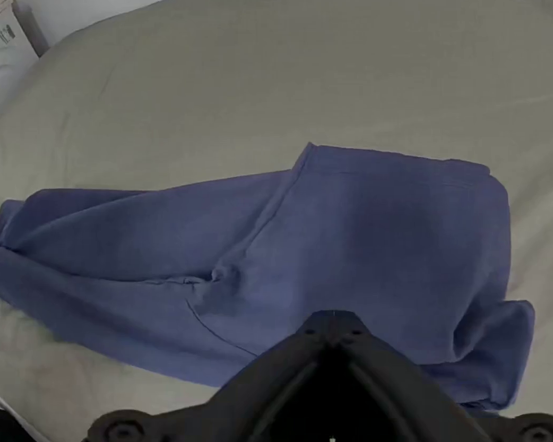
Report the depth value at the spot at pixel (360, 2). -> Approximately 43.6 cm.
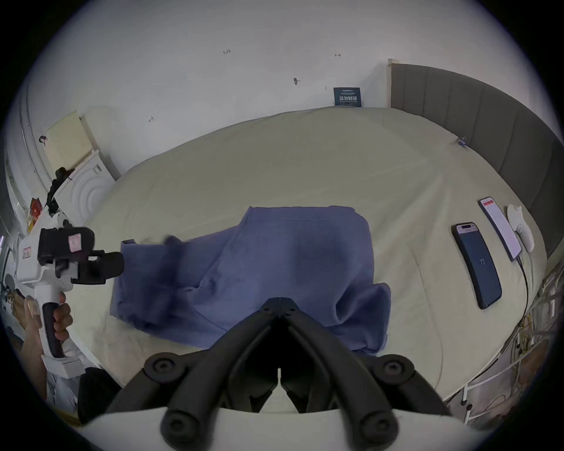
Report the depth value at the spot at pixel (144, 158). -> Approximately 95.4 cm.
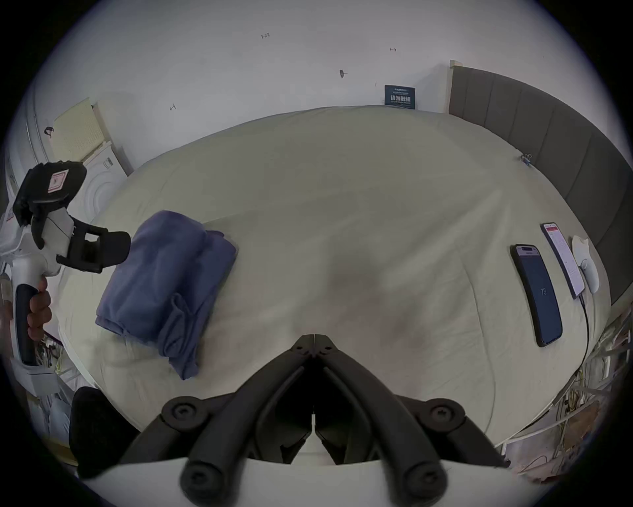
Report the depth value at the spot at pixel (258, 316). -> Approximately 16.9 cm.
